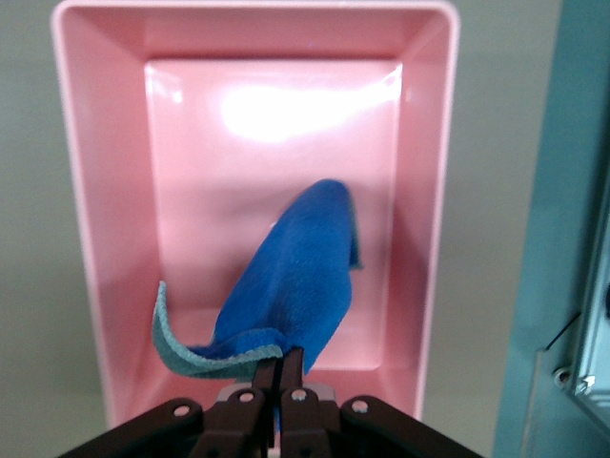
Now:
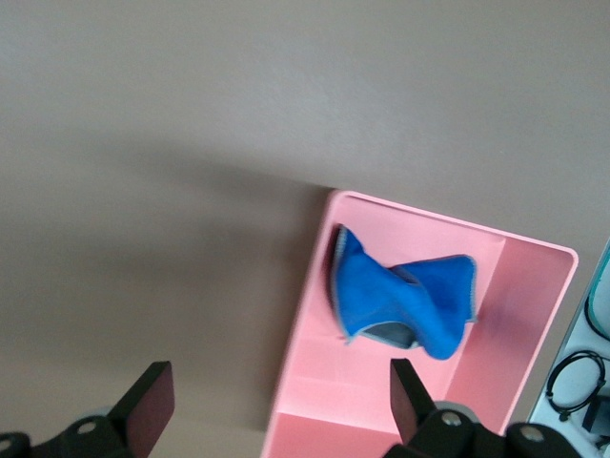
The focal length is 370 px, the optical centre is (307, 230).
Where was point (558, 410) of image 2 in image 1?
out of view
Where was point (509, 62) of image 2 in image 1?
out of view
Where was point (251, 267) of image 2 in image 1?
hidden
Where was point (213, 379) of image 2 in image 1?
[91, 338]
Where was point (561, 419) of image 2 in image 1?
out of view
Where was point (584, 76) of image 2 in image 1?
out of view
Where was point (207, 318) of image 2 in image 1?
[57, 263]
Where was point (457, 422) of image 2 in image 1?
on the gripper
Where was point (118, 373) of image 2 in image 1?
out of view
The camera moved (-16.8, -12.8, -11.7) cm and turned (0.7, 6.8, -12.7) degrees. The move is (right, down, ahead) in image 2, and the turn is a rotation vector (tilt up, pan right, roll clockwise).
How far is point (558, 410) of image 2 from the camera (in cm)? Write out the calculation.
In image 1: out of view, so can't triangulate
Estimated depth ≈ 128.6 cm
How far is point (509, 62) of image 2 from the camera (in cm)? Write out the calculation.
In image 1: out of view, so can't triangulate
Estimated depth ≈ 38.9 cm
